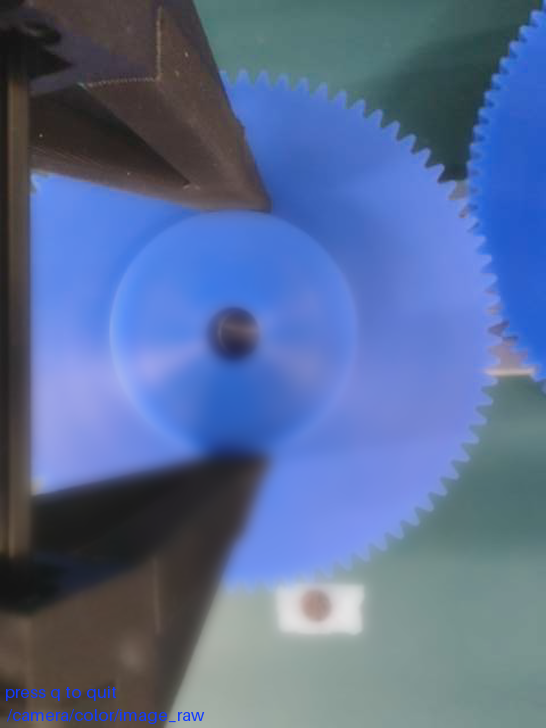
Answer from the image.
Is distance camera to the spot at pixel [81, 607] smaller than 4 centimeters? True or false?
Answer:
False
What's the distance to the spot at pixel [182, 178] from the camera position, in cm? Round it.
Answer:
Roughly 15 centimeters
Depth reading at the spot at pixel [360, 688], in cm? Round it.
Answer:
Roughly 23 centimeters
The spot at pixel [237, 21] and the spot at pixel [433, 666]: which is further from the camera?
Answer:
The spot at pixel [237, 21]
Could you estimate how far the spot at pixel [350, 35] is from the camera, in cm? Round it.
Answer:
Roughly 25 centimeters
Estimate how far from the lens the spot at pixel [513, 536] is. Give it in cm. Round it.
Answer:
Roughly 22 centimeters
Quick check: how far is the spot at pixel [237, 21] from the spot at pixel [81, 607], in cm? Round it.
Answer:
Roughly 23 centimeters
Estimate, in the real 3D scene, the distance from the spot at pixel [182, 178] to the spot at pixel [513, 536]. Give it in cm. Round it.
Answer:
Roughly 15 centimeters
